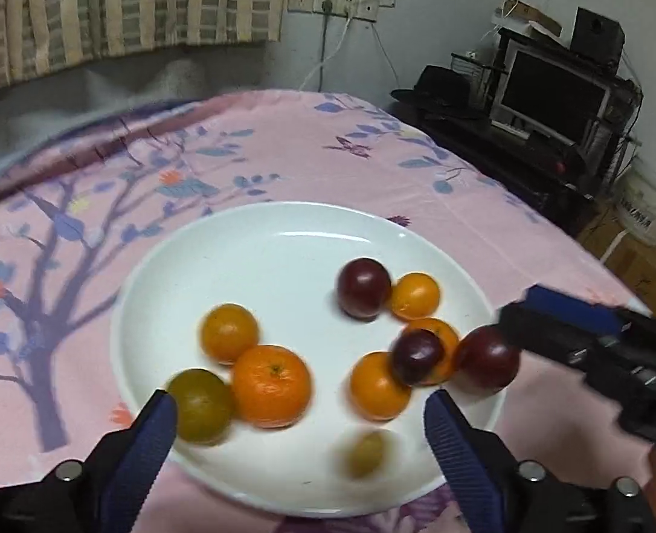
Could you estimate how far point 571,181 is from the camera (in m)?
0.865

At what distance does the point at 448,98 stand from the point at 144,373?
49.41 inches

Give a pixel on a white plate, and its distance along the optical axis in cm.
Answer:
(281, 240), 31.3 cm

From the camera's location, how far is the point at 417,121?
1263 mm

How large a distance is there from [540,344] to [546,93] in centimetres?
147.4

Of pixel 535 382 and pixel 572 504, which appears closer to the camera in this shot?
pixel 572 504

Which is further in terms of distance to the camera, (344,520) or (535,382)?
(535,382)

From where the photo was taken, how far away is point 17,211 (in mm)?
304

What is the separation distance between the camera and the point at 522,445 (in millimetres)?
204

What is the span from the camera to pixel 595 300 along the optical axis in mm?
325

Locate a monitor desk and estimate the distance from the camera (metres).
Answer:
(553, 101), 1.143 metres

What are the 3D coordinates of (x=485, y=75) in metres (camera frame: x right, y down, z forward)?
(0.645, -0.781, 1.273)

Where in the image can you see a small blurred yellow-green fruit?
[366,453]

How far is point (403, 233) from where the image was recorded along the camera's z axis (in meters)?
0.319

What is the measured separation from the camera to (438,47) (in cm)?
125.7

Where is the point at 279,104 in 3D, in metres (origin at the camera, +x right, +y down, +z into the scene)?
(-0.080, -0.288, 0.610)

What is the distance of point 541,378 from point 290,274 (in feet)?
0.715

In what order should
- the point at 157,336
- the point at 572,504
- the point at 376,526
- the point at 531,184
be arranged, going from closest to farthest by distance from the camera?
1. the point at 572,504
2. the point at 376,526
3. the point at 157,336
4. the point at 531,184

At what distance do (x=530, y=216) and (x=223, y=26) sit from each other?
2.611ft

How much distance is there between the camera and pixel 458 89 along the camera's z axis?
111.2cm
